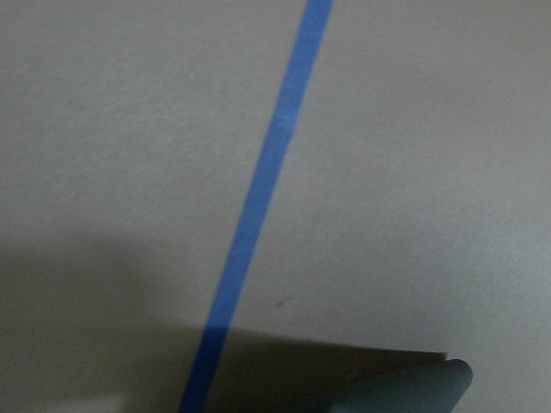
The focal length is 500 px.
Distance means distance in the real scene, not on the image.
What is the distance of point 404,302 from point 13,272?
178mm

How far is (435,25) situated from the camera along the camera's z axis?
21.6 centimetres

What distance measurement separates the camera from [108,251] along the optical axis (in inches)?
6.89

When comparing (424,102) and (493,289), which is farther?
(493,289)

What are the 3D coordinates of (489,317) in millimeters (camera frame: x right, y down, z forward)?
(127, 66, 295)

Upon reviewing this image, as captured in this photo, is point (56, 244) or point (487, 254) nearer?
point (56, 244)

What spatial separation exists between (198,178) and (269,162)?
30mm

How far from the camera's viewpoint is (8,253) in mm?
159

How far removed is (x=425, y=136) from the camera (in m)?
0.232

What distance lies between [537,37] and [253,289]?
0.636 feet

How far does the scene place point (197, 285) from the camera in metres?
0.195

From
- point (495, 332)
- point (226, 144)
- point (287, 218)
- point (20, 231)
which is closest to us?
point (20, 231)

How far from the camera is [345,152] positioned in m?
0.211

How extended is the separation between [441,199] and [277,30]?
0.122 metres

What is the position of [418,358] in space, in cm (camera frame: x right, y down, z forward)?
(7.8, 8.3, 27.2)

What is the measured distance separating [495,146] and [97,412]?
223 millimetres

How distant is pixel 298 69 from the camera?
19.0cm

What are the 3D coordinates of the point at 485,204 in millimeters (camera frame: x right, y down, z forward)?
(113, -1, 266)

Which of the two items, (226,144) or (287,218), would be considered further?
(287,218)

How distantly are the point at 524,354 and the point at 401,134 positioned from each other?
19.8cm

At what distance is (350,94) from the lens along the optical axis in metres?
0.204

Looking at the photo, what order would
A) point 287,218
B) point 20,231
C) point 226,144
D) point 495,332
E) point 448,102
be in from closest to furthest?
point 20,231
point 226,144
point 287,218
point 448,102
point 495,332

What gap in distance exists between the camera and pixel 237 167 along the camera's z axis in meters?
0.188
